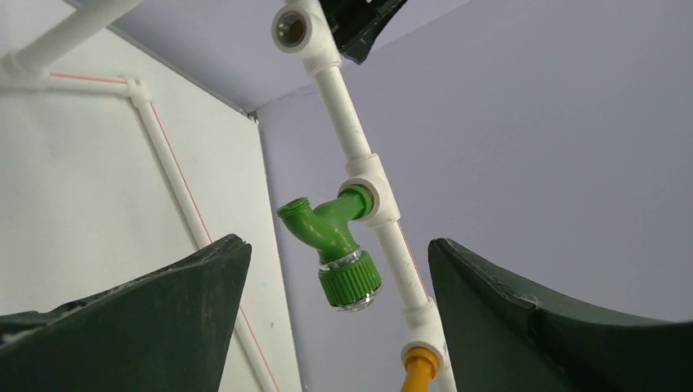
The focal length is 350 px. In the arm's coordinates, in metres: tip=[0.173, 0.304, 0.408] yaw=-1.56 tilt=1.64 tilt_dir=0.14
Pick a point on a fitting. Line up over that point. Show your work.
Fitting: pixel (350, 277)
Where the gripper would land: left of the picture
Offset right in the picture ≈ 0.067 m
Offset up in the picture ≈ 0.030 m
Picture right, in the arm's axes = (cos(yaw), sin(yaw)) = (cos(-1.56), sin(-1.56)) = (0.011, -1.000)
Picture up, in the arm's axes = (-sin(yaw), cos(yaw)) = (1.000, 0.011)
Move = offset right · picture right + offset up · picture up = 0.067 · (0.011, -1.000) + 0.030 · (1.000, 0.011) = (0.031, -0.067) m
New position = tip + move = (0.173, 0.304) + (0.031, -0.067) = (0.204, 0.237) m
Distance to move = √(0.031² + (-0.067)²) = 0.074 m
Lined up before the move (within 0.02 m)? 0.074 ≥ 0.02, so no
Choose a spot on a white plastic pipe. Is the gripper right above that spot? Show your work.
White plastic pipe: pixel (56, 46)
Where the gripper would land: left of the picture
Offset right in the picture ≈ -0.126 m, ignoring height (the point only appears right of the landing spot because of the viewpoint)
Offset up in the picture ≈ 0.292 m
Picture right, in the arm's axes = (cos(yaw), sin(yaw)) = (cos(-1.56), sin(-1.56)) = (0.011, -1.000)
Picture up, in the arm's axes = (-sin(yaw), cos(yaw)) = (1.000, 0.011)
Move = offset right · picture right + offset up · picture up = -0.126 · (0.011, -1.000) + 0.292 · (1.000, 0.011) = (0.291, 0.129) m
New position = tip + move = (0.173, 0.304) + (0.291, 0.129) = (0.464, 0.433) m
Distance to move = √(0.291² + 0.129²) = 0.318 m
Lined up (within 0.02 m)? 0.318 ≥ 0.02, so no
